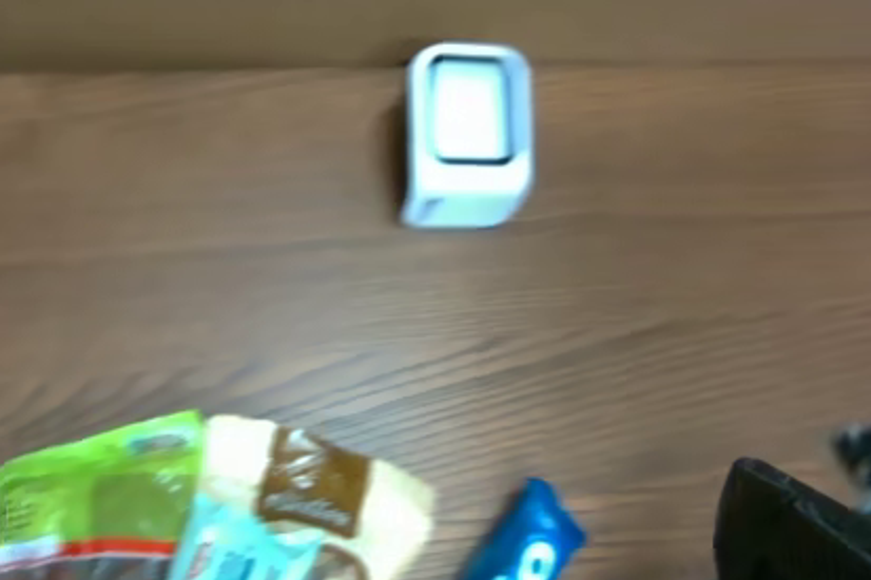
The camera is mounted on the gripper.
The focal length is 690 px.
Q: What's the spacing between the jaw tips and the packet @ (91, 494)?
[1] 0.357 m
[2] 0.150 m
[3] 0.549 m
[4] 0.231 m
A: 1
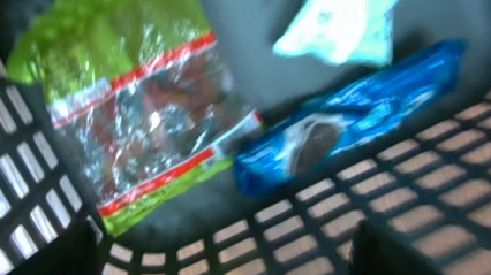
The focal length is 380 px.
Q: What's the spacing between the jaw tips and the Oreo packet @ (349, 117)?
[1] 0.031 m
[2] 0.058 m
[3] 0.108 m
[4] 0.201 m
A: 4
